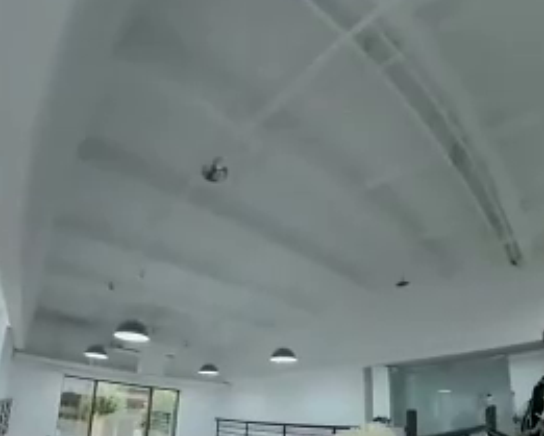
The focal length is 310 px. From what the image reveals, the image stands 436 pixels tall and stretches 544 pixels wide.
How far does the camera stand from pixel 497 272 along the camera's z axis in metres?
4.61

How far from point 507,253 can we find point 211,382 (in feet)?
18.72

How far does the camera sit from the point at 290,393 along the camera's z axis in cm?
528.1

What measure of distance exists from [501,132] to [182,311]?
17.807 ft

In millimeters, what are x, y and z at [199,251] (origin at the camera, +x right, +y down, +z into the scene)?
(-1011, 438, 4320)

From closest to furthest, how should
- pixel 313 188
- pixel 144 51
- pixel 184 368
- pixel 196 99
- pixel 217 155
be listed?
1. pixel 144 51
2. pixel 196 99
3. pixel 217 155
4. pixel 313 188
5. pixel 184 368

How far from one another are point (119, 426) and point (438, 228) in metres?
6.22

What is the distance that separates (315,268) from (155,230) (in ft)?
8.04

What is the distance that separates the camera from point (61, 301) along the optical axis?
4.78 m

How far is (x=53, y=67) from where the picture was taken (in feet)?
3.38

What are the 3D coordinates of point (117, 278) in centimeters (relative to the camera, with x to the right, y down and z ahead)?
(-248.3, 87.2, 466.6)

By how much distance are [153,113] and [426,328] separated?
494.7 centimetres

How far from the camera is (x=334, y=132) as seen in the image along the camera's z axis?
2948 mm

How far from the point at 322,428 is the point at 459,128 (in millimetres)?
5009

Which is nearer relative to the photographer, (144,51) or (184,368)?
(144,51)

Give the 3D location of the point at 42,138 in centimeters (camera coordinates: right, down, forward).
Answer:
(-111.7, -46.8, 140.7)

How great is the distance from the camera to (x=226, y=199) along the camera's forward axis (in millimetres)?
3627

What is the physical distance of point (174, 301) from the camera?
5295mm

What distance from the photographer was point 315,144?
3.08 meters

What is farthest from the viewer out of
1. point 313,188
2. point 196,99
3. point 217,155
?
point 313,188

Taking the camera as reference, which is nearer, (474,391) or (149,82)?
(149,82)

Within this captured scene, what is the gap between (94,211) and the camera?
138.84 inches

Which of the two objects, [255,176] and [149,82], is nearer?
[149,82]
